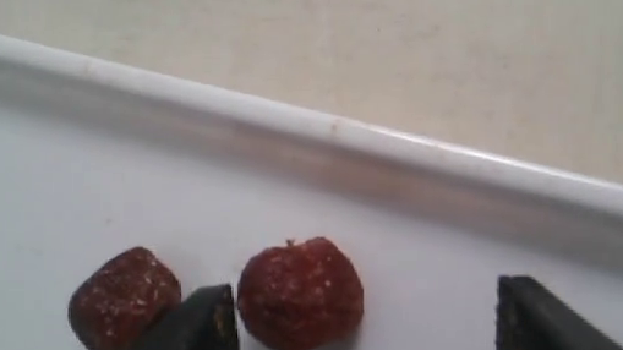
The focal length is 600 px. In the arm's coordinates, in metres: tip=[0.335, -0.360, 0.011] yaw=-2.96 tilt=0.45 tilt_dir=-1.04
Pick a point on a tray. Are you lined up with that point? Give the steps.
Tray: at (97, 158)
Spot straight below the gripper: (380, 301)
Gap right in the image ≈ -0.078 m
Gap up in the image ≈ 0.037 m
Image right, in the arm's axes = (cos(yaw), sin(yaw)) = (cos(-2.96), sin(-2.96)) = (-0.984, -0.181)
Image up, in the arm's axes = (-sin(yaw), cos(yaw)) = (0.181, -0.984)
Move = gap right × image right + gap up × image up = -0.078 × (-0.984, -0.181) + 0.037 × (0.181, -0.984) = (0.083, -0.022) m
Goal = tip + move = (0.335, -0.360) + (0.083, -0.022) = (0.418, -0.382) m
Length of the move = √(0.083² + (-0.022)²) = 0.086 m
Lined up (within 0.02 m)? 0.086 ≥ 0.02, so no
